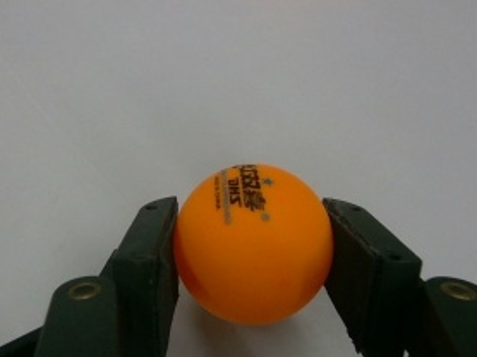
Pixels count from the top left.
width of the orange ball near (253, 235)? 0.032 meters
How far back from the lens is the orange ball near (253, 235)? 0.064 meters
